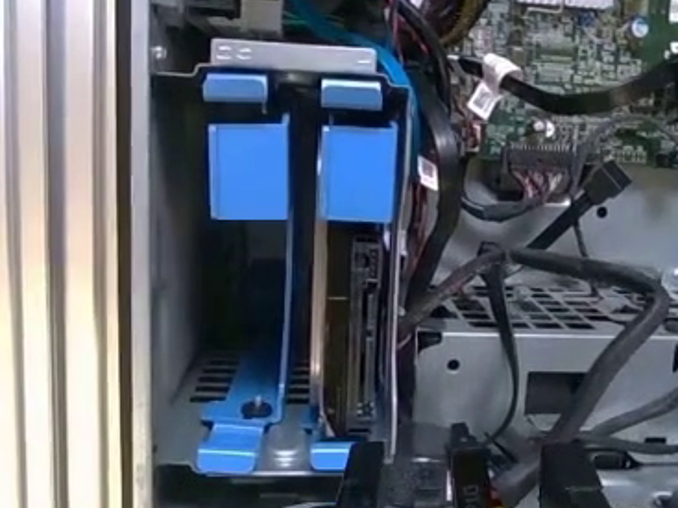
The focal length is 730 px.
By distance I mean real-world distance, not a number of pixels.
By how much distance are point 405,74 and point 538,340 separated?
11.0cm

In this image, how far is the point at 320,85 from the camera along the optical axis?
203mm

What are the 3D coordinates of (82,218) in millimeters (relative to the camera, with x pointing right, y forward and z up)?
(-120, 355, 17)

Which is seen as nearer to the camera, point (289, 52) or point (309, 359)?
point (289, 52)

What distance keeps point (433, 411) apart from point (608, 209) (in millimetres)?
153

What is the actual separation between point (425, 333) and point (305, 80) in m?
0.113

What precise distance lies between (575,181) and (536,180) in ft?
0.058

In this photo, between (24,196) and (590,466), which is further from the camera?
(24,196)

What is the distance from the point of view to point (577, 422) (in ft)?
0.837

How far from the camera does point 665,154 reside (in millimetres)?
333

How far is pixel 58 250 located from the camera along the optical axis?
0.357 metres

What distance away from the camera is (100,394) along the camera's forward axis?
37.0 centimetres

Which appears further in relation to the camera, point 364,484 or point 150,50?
point 150,50

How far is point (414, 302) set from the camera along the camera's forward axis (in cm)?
26.8

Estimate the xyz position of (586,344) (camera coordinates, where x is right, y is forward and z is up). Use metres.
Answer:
(0.095, 0.272, -0.035)

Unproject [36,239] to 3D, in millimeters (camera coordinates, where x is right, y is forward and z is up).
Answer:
(-141, 356, 7)

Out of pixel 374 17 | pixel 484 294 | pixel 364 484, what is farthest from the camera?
pixel 484 294

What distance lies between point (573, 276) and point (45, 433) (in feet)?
0.882

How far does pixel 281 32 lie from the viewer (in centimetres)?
25.4

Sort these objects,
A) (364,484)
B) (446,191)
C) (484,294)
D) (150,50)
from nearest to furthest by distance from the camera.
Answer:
(364,484)
(150,50)
(446,191)
(484,294)

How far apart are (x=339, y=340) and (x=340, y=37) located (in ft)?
0.350

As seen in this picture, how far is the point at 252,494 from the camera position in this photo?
8.48 inches

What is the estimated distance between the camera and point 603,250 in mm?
360
